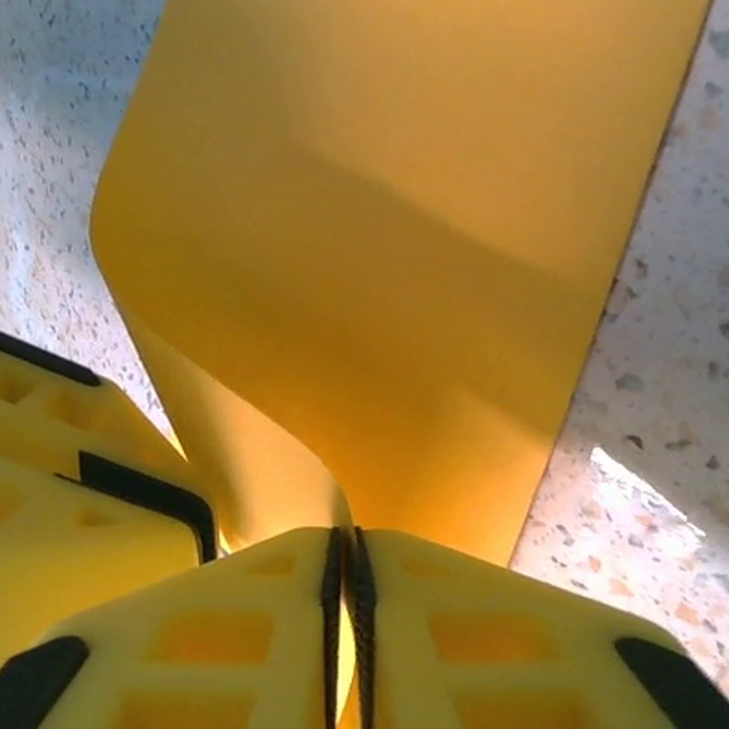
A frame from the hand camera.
The gap between the jaw tips and the paper located at [426, 122] is about 6 centimetres.
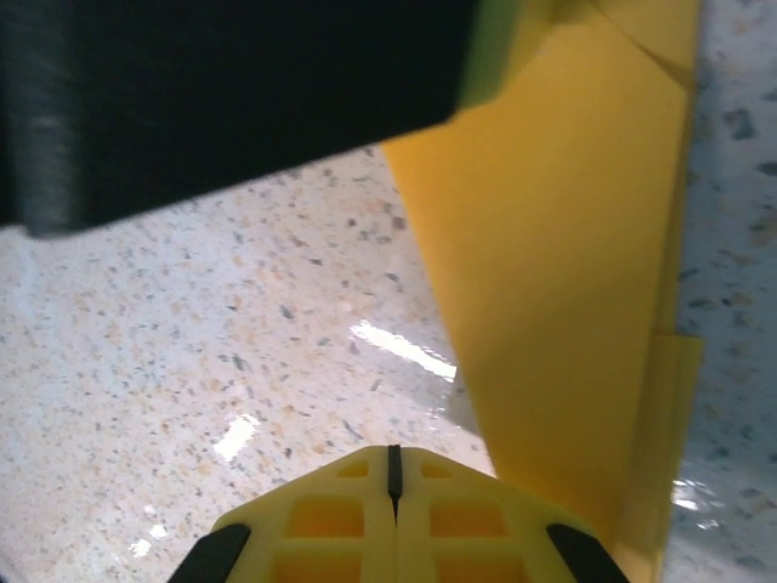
The gap between the jaw tips and the blurred black block located at [232, 98] is about 8 centimetres.
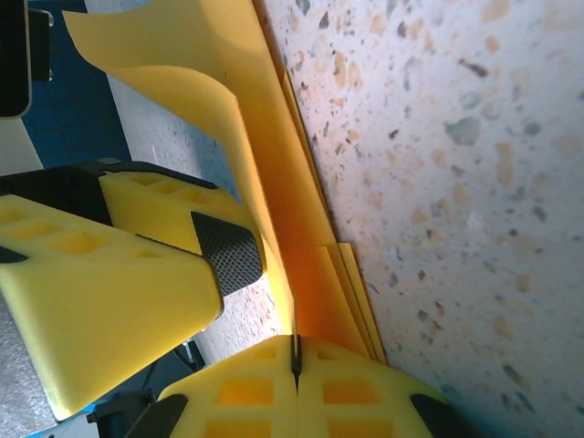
The gap between the jaw tips and the paper located at [229, 109] is about 7 centimetres.
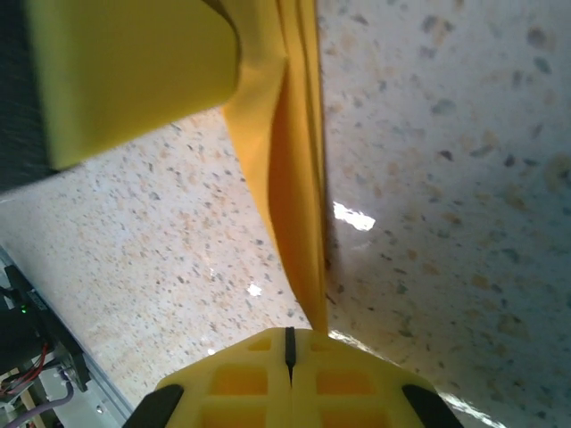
The gap between the jaw tips and the paper located at [285, 178] is about 5 centimetres.
